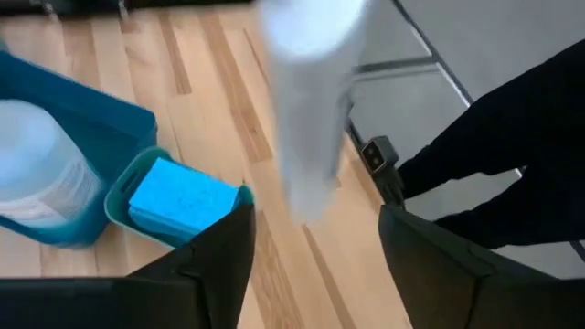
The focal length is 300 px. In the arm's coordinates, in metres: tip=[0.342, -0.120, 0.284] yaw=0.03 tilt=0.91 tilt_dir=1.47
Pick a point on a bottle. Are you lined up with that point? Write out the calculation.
Bottle: pixel (51, 184)
Spot straight below the gripper: (264, 308)
Error right in the image ≈ -0.201 m
Error up in the image ≈ 0.080 m
Image right, in the arm's axes = (cos(yaw), sin(yaw)) = (cos(0.03), sin(0.03)) = (1.000, 0.030)
Image up, in the arm's axes = (-sin(yaw), cos(yaw)) = (-0.030, 1.000)
Move = error right × image right + error up × image up = -0.201 × (1.000, 0.030) + 0.080 × (-0.030, 1.000) = (-0.203, 0.074) m
New position = tip + move = (0.342, -0.120) + (-0.203, 0.074) = (0.139, -0.046) m
Length of the move = √((-0.203)² + 0.074²) = 0.216 m
Lined up (within 0.02 m)? 0.216 ≥ 0.02, so no
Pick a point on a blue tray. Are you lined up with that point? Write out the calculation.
Blue tray: pixel (111, 127)
Spot straight below the gripper: (264, 308)
Error right in the image ≈ -0.235 m
Error up in the image ≈ 0.229 m
Image right, in the arm's axes = (cos(yaw), sin(yaw)) = (cos(0.03), sin(0.03)) = (1.000, 0.030)
Image up, in the arm's axes = (-sin(yaw), cos(yaw)) = (-0.030, 1.000)
Move = error right × image right + error up × image up = -0.235 × (1.000, 0.030) + 0.229 × (-0.030, 1.000) = (-0.242, 0.222) m
New position = tip + move = (0.342, -0.120) + (-0.242, 0.222) = (0.100, 0.102) m
Length of the move = √((-0.242)² + 0.222²) = 0.328 m
Lined up (within 0.02 m)? 0.328 ≥ 0.02, so no
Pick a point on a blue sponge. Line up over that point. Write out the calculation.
Blue sponge: pixel (181, 200)
Spot straight below the gripper: (264, 308)
Error right in the image ≈ -0.103 m
Error up in the image ≈ 0.100 m
Image right, in the arm's axes = (cos(yaw), sin(yaw)) = (cos(0.03), sin(0.03)) = (1.000, 0.030)
Image up, in the arm's axes = (-sin(yaw), cos(yaw)) = (-0.030, 1.000)
Move = error right × image right + error up × image up = -0.103 × (1.000, 0.030) + 0.100 × (-0.030, 1.000) = (-0.106, 0.097) m
New position = tip + move = (0.342, -0.120) + (-0.106, 0.097) = (0.236, -0.023) m
Length of the move = √((-0.106)² + 0.097²) = 0.144 m
Lined up before moving (within 0.02 m)? 0.144 ≥ 0.02, so no
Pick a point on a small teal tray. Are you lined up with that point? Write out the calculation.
Small teal tray: pixel (116, 205)
Spot straight below the gripper: (264, 308)
Error right in the image ≈ -0.176 m
Error up in the image ≈ 0.095 m
Image right, in the arm's axes = (cos(yaw), sin(yaw)) = (cos(0.03), sin(0.03)) = (1.000, 0.030)
Image up, in the arm's axes = (-sin(yaw), cos(yaw)) = (-0.030, 1.000)
Move = error right × image right + error up × image up = -0.176 × (1.000, 0.030) + 0.095 × (-0.030, 1.000) = (-0.179, 0.090) m
New position = tip + move = (0.342, -0.120) + (-0.179, 0.090) = (0.163, -0.030) m
Length of the move = √((-0.179)² + 0.090²) = 0.200 m
Lined up (within 0.02 m)? 0.200 ≥ 0.02, so no
